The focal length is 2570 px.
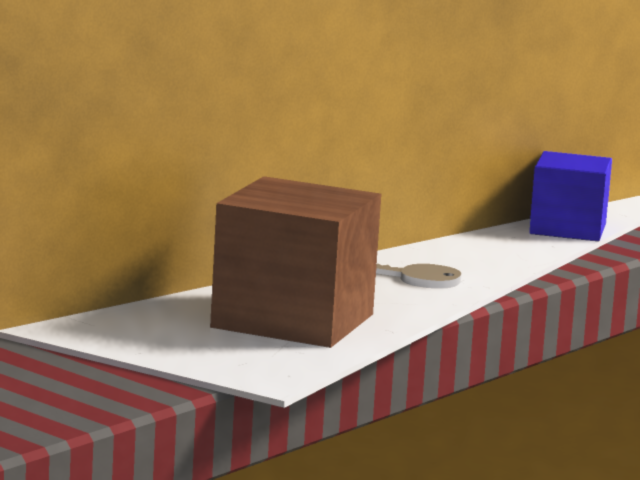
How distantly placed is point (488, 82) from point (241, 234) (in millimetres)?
170

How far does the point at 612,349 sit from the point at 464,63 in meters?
3.007

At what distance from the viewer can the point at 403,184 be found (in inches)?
36.62

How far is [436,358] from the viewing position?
855mm

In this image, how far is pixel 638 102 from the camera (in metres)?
1.017

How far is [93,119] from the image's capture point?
2.687ft

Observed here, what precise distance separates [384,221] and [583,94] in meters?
0.112

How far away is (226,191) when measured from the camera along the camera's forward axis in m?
0.868

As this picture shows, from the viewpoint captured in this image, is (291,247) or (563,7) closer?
(291,247)

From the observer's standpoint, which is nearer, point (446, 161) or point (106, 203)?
point (106, 203)

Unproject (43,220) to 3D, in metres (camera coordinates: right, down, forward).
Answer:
(-0.088, -0.006, 0.814)

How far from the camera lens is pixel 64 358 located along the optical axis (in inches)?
31.30

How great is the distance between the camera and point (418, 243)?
94.2 cm

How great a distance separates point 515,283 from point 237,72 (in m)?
0.126

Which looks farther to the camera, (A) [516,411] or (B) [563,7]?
(A) [516,411]

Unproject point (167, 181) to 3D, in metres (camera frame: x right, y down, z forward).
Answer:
(-0.050, -0.019, 0.848)

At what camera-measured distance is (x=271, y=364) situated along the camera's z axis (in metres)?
0.795
